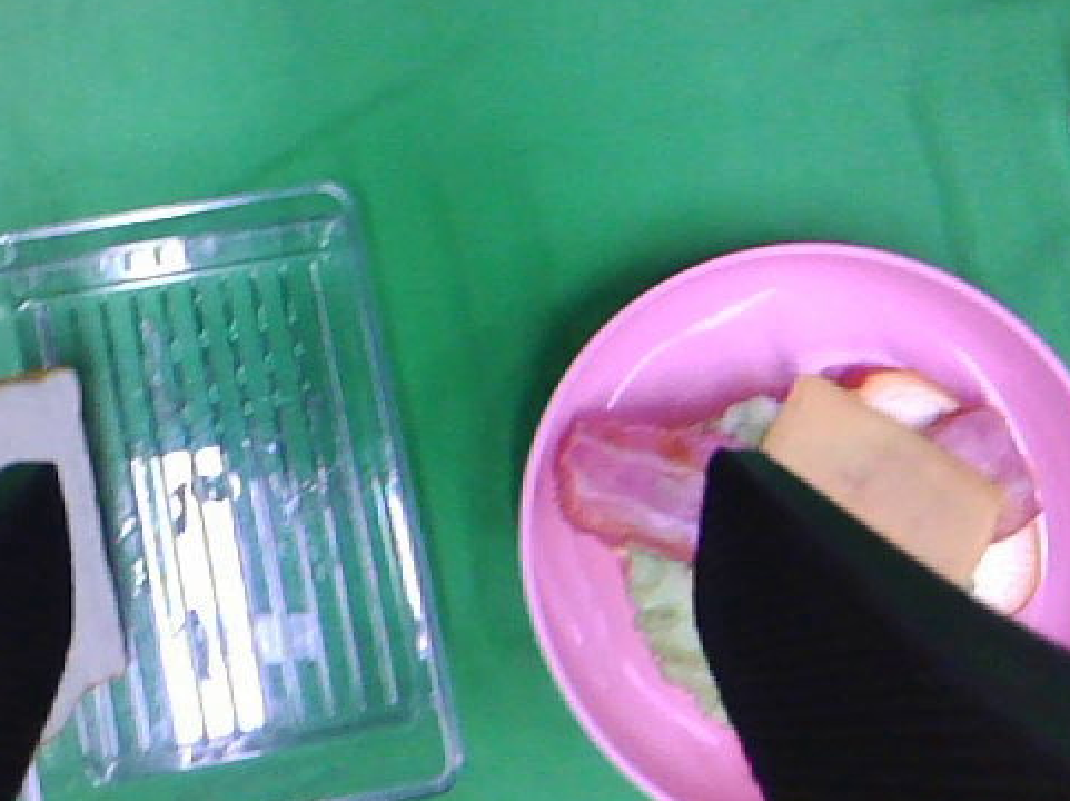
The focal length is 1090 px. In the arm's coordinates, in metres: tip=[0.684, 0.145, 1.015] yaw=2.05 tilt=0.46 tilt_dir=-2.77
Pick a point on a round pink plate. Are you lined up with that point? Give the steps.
Round pink plate: at (719, 337)
Spot straight below the gripper: (319, 405)
Gap right in the picture: about 0.146 m
Gap up in the picture: about 0.028 m
Picture right, in the arm's axes = (cos(yaw), sin(yaw)) = (cos(2.05), sin(2.05)) = (-0.461, 0.887)
Picture up, in the arm's axes = (-sin(yaw), cos(yaw)) = (-0.887, -0.461)
Move = gap right * picture right + gap up * picture up = 0.146 * (-0.461, 0.887) + 0.028 * (-0.887, -0.461) = (-0.092, 0.117) m
New position = tip + move = (0.684, 0.145) + (-0.092, 0.117) = (0.592, 0.262) m
Distance to move = sqrt((-0.092)^2 + 0.117^2) = 0.149 m
Lined up (within 0.02 m)? 0.149 >= 0.02, so no
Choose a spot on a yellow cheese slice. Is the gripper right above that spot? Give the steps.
Yellow cheese slice: at (902, 483)
Spot straight below the gripper: (319, 405)
Gap right in the picture: about 0.196 m
Gap up in the picture: about -0.020 m
Picture right, in the arm's axes = (cos(yaw), sin(yaw)) = (cos(2.05), sin(2.05)) = (-0.461, 0.887)
Picture up, in the arm's axes = (-sin(yaw), cos(yaw)) = (-0.887, -0.461)
Move = gap right * picture right + gap up * picture up = 0.196 * (-0.461, 0.887) + (-0.020) * (-0.887, -0.461) = (-0.073, 0.183) m
New position = tip + move = (0.684, 0.145) + (-0.073, 0.183) = (0.611, 0.328) m
Distance to move = sqrt((-0.073)^2 + 0.183^2) = 0.197 m
Lined up (within 0.02 m)? 0.197 >= 0.02, so no
